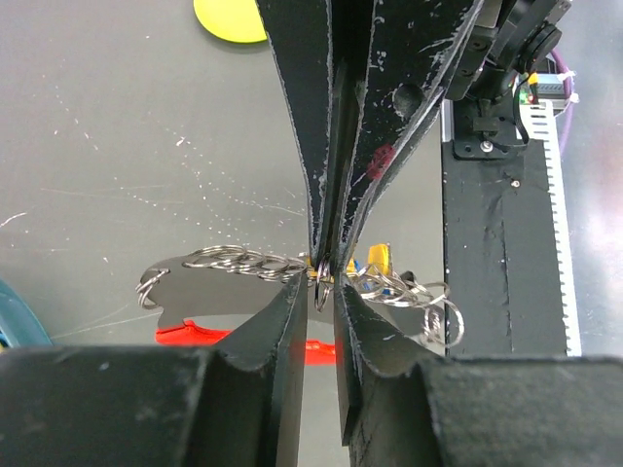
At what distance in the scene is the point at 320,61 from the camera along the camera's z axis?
9.5cm

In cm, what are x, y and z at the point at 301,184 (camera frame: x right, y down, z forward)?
(-1.7, -5.7, 43.7)

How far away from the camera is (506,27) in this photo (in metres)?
0.32

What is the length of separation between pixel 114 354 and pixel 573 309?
448mm

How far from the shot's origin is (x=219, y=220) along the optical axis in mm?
431

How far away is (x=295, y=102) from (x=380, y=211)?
326mm

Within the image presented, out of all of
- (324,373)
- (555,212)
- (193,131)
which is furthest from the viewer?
(193,131)

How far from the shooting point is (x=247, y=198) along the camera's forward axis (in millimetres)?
436

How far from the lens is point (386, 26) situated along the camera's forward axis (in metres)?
0.08

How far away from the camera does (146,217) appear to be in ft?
1.44

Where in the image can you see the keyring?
(243, 261)

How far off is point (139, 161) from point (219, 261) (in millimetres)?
363

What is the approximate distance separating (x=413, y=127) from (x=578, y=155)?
0.42 meters

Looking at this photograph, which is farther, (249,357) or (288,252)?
(288,252)

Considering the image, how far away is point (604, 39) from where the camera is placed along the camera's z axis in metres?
0.46

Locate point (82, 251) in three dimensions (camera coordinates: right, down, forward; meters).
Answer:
(-0.268, 0.020, 0.431)

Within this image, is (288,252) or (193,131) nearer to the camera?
(288,252)

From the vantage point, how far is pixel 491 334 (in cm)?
37.9
